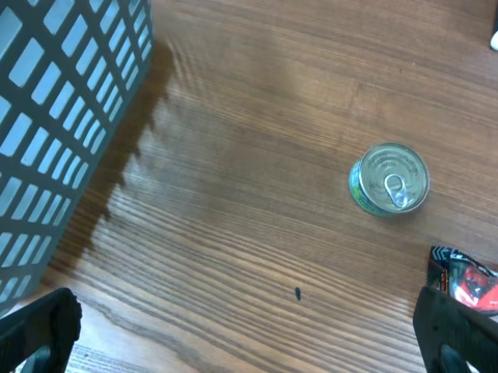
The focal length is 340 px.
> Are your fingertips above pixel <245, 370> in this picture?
yes
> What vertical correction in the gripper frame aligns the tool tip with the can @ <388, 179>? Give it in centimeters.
down by 7.3 centimeters
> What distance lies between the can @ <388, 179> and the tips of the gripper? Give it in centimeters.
roughly 29.3 centimeters
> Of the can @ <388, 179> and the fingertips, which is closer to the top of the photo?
the can @ <388, 179>
